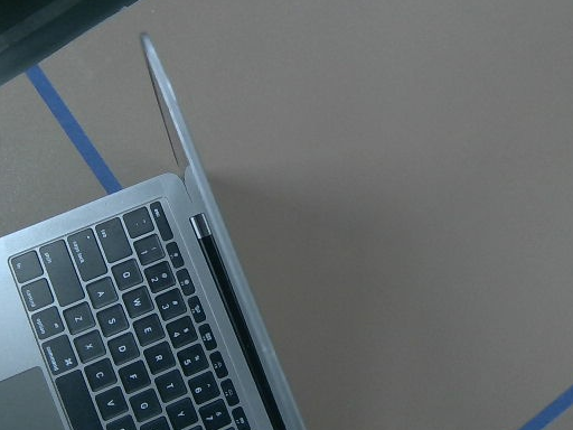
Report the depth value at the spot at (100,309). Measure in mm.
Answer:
I'd say 346 millimeters.
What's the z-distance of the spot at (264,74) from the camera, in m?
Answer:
It's about 0.375 meters away.
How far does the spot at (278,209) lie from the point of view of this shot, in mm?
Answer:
About 369 millimeters from the camera.
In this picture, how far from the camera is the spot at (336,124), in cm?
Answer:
37.5 centimeters, roughly.
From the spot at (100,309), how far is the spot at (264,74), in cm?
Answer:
Roughly 19.8 centimeters.
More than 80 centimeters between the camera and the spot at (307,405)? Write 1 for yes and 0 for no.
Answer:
0
